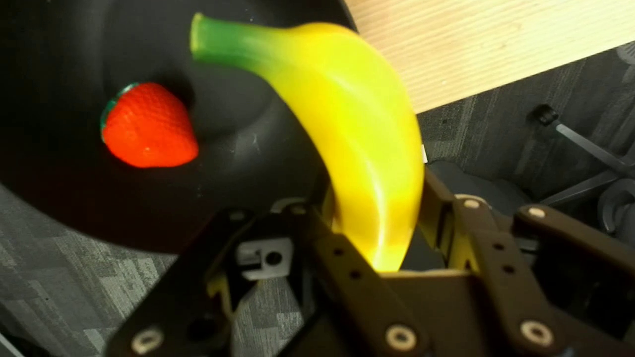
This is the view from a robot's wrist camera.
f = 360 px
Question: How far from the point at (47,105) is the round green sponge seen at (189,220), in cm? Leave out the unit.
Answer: Round green sponge not visible

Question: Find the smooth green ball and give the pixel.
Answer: No smooth green ball in this image

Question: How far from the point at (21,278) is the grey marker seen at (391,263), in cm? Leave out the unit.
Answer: Grey marker not found

Question: Give a pixel on the strawberry, and its distance along the optical axis in cm.
Answer: (148,126), 21 centimeters

